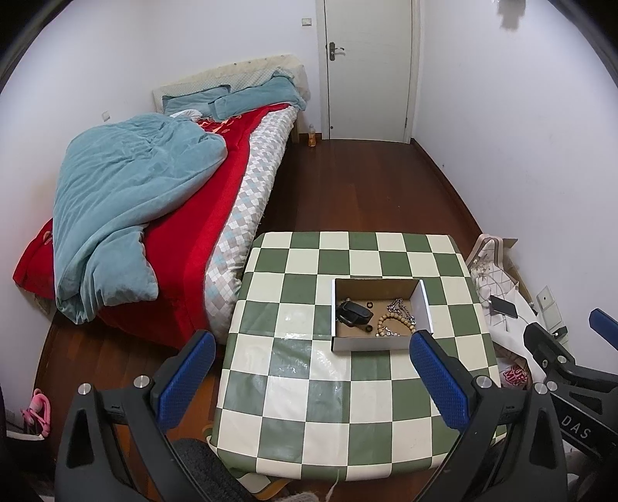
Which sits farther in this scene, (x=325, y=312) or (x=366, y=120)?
(x=366, y=120)

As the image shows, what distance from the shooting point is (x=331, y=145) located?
206.9 cm

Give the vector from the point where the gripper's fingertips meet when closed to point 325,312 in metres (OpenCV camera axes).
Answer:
(0.030, 0.068, 0.341)

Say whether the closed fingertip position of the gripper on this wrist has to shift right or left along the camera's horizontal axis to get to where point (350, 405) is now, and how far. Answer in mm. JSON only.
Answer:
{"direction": "right", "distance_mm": 67}

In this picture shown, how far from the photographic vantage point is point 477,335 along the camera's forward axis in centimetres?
40.4

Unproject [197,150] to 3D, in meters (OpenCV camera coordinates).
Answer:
(-0.419, -0.412, 0.735)

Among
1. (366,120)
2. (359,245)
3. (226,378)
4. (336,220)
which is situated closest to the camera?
(226,378)

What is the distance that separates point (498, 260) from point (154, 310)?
50.80 inches

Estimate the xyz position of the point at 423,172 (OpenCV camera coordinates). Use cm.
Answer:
(92.8, -73.8, 171.2)

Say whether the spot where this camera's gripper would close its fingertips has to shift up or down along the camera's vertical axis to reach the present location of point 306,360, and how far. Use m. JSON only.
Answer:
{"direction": "down", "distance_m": 0.145}

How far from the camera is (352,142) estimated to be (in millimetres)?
2117

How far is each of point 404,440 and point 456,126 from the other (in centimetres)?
175.3

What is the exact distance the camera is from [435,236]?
1.970 feet

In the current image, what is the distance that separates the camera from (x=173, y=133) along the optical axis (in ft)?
2.552

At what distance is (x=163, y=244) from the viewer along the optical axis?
0.542m

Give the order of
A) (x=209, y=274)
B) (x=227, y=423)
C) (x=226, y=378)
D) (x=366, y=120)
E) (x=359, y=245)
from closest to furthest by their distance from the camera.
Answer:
(x=227, y=423), (x=226, y=378), (x=209, y=274), (x=359, y=245), (x=366, y=120)

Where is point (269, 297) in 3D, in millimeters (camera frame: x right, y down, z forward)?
(-89, 77, 500)

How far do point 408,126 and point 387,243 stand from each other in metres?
2.059

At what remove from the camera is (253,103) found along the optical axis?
1.499 metres

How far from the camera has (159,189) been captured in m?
0.600

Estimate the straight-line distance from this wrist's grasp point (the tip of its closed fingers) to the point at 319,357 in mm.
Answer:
313

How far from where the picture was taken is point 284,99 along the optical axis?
5.052 ft

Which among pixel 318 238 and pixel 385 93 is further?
pixel 385 93

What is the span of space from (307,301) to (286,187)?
1.255m

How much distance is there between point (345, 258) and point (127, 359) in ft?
3.506

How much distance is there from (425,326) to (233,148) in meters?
1.008

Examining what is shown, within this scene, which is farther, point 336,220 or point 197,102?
point 197,102
